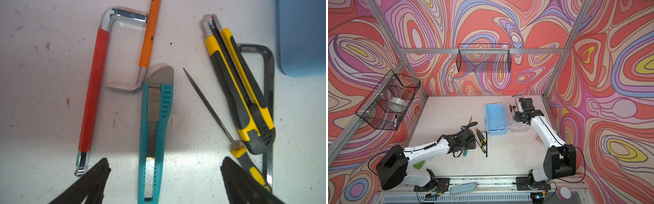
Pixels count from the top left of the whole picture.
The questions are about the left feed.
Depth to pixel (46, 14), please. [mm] It's about 130 millimeters away.
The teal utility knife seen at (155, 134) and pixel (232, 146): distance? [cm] About 10.1 centimeters apart.
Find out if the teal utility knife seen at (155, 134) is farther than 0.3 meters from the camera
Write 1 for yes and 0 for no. 0
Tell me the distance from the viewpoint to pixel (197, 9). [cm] Pixel (197, 9) sits about 14.3 centimeters away.
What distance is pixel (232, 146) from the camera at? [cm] Roughly 14.6 centimeters.
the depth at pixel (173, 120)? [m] I'd say 0.141 meters.
